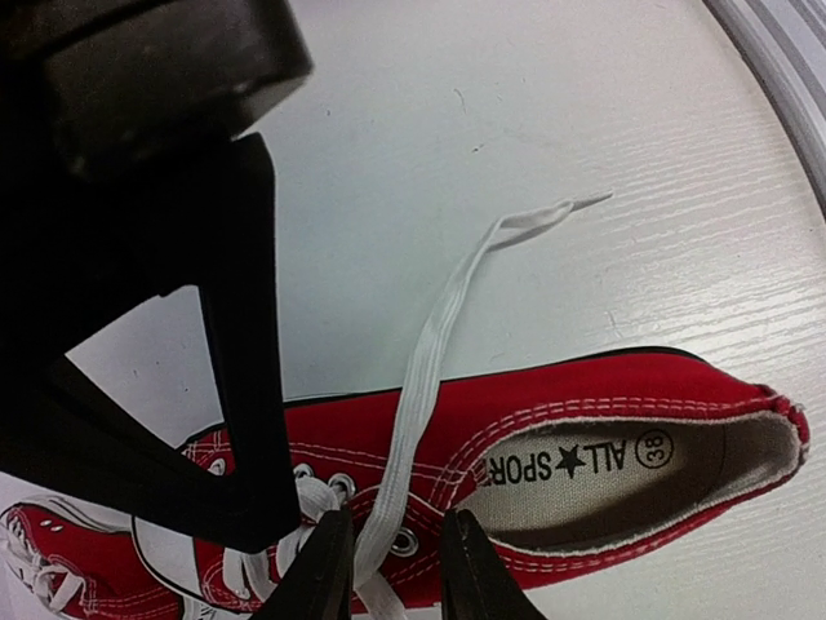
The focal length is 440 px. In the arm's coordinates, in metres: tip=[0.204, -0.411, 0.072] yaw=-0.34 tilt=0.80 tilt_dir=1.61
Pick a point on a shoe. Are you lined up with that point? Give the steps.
Shoe: pixel (79, 562)
Spot straight below the gripper: (417, 517)
Gap right in the image ≈ -0.172 m
Gap up in the image ≈ -0.054 m
Image right, in the arm's axes = (cos(yaw), sin(yaw)) = (cos(-0.34), sin(-0.34)) = (0.943, -0.333)
Image up, in the arm's axes = (-sin(yaw), cos(yaw)) = (0.333, 0.943)
Move = gap right · image right + gap up · image up = -0.172 · (0.943, -0.333) + (-0.054) · (0.333, 0.943) = (-0.180, 0.006) m
Target = tip + move = (0.204, -0.411) + (-0.180, 0.006) = (0.024, -0.405) m
Length of the move = √((-0.180)² + 0.006²) = 0.180 m
Lined up (within 0.02 m)? 0.180 ≥ 0.02, so no
